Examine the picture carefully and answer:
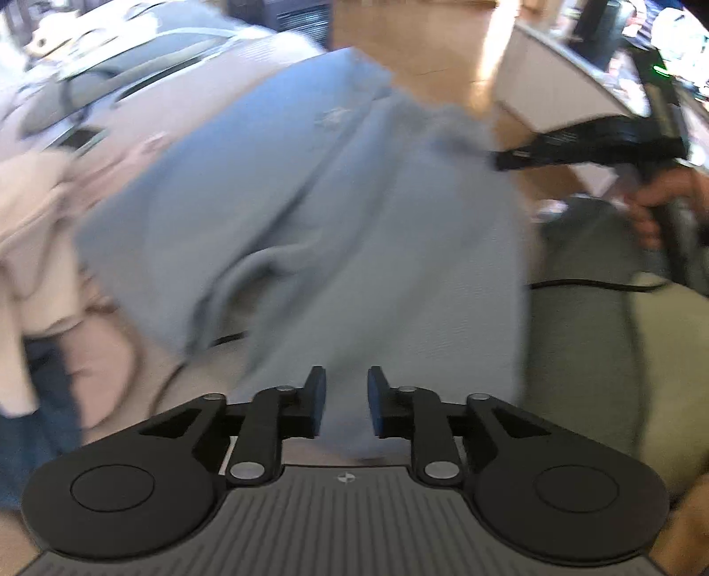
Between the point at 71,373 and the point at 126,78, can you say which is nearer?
the point at 71,373

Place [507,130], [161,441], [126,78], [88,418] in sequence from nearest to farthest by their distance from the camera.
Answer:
1. [161,441]
2. [88,418]
3. [126,78]
4. [507,130]

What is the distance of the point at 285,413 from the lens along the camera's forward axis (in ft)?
0.298

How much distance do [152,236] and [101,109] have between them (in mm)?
373

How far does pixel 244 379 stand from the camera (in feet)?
0.689

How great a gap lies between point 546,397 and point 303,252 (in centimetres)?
19.2

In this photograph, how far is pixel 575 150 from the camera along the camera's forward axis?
0.174 metres

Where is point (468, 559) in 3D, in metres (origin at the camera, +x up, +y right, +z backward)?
(-0.041, 0.019, -0.036)

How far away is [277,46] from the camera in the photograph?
0.377 metres

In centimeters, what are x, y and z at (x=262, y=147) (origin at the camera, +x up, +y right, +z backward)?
(13.1, -7.3, -26.7)

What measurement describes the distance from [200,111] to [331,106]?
0.154 meters

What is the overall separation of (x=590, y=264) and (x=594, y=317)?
0.054m

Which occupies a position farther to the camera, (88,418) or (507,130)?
(507,130)

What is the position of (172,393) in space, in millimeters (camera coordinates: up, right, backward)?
(-71, -126, -212)

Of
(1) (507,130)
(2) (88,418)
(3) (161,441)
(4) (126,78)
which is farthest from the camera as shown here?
(1) (507,130)

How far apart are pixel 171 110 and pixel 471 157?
0.344m

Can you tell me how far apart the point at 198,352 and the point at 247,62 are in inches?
15.18

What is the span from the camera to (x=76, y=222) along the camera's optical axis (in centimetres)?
22.3

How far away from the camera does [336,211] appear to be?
0.821 ft

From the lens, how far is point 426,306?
0.222 m

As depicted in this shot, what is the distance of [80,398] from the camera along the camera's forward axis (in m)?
0.189

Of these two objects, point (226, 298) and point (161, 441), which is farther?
point (226, 298)

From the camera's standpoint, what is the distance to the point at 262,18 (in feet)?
2.083
